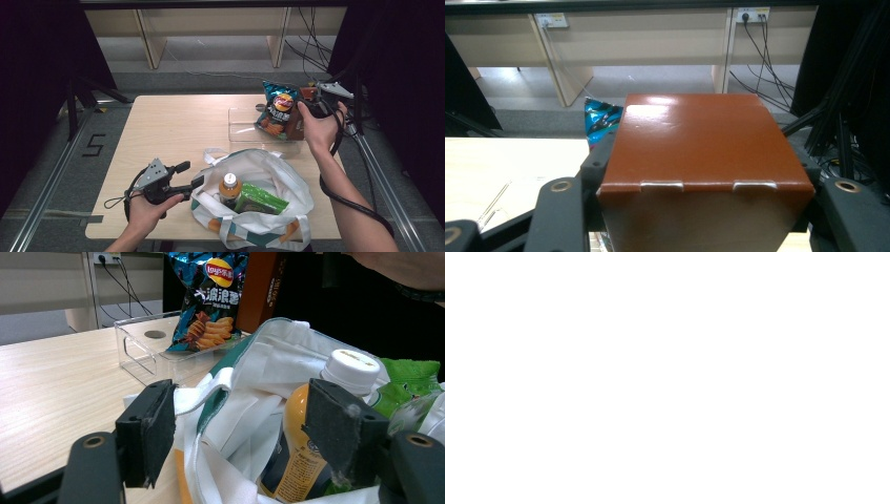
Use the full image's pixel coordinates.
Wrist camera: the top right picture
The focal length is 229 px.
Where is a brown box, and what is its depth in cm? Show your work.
Position in the image: (704, 153)
Opposite edges: (604, 172), (805, 172)
Apparent size = 805 − 604 = 201 px
Real size ≈ 5.9 cm
Depth = focal length × real size / apparent size = 229 × 5.9 / 201 = 6.7 cm
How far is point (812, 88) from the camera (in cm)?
113.7
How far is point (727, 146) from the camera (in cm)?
7.5
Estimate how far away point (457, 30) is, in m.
1.42
